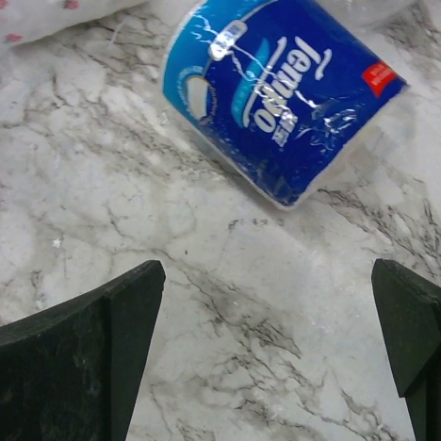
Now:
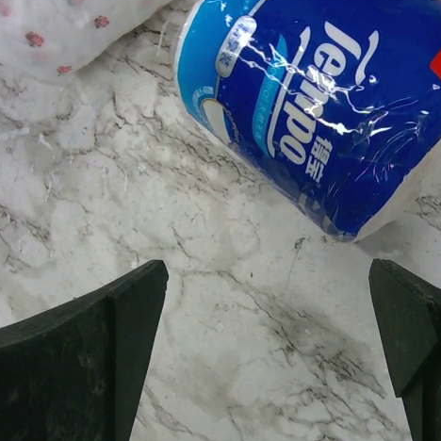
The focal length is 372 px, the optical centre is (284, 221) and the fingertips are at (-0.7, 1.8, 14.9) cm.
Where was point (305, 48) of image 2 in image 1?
[282, 50]
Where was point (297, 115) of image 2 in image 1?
[272, 94]
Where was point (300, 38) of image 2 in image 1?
[277, 43]
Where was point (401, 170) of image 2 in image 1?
[343, 140]
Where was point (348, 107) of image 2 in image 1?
[310, 93]
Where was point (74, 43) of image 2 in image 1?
[36, 16]
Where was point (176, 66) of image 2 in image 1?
[170, 48]
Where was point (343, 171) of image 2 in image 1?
[304, 137]
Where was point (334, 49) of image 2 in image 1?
[302, 54]
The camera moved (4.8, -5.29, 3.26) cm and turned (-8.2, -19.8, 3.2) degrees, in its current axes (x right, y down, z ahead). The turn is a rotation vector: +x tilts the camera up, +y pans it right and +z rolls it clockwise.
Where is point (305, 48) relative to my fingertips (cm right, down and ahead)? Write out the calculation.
Same point in image 1: (282, 50)
Lens distortion: small
Corrected for the turn = (282, 50) rotated by (8.2, 19.8, -3.2) degrees = (408, -36)
Disparity in x = 408 − 305 = 103 px
Pixels from centre = 408 − 284 = 124 px
Depth = (focal length × move right − pixels from centre × move ahead) / disparity = (372 × 4.8 − 124 × 3.26) / 103 = (1785.6 − 404.24) / 103 = 1381.36 / 103 = 13.4 cm
Right of the camera = (x − centre x) × depth / focal length = (305 − 284) × 13.4 / 372 = 0.8 cm
Down from the camera = (y − centre y) × depth / focal length = (48 − 221) × 13.4 / 372 = -6.2 cm
Offset = (right, down, depth) − fingertips = (0.8, -6.2, 13.4) − (-0.7, 1.8, 14.9) = (1.5, -8.0, -1.5) cm
If I closed now, would that point be between the fingertips? no
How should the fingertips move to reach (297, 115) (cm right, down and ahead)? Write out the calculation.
Same point in image 1: (272, 94)
Lens distortion: small
Corrected for the turn = (272, 94) rotated by (8.2, 19.8, -3.2) degrees = (398, 20)
Disparity in x = 398 − 297 = 101 px
Pixels from centre = 398 − 284 = 114 px
Depth = (focal length × move right − pixels from centre × move ahead) / disparity = (372 × 4.8 − 114 × 3.26) / 101 = (1785.6 − 371.64) / 101 = 1413.96 / 101 = 14.0 cm
Right of the camera = (x − centre x) × depth / focal length = (297 − 284) × 14.0 / 372 = 0.5 cm
Down from the camera = (y − centre y) × depth / focal length = (115 − 221) × 14.0 / 372 = -4.0 cm
Offset = (right, down, depth) − fingertips = (0.5, -4.0, 14.0) − (-0.7, 1.8, 14.9) = (1.2, -5.8, -0.9) cm
If I closed now, would that point be between the fingertips? no
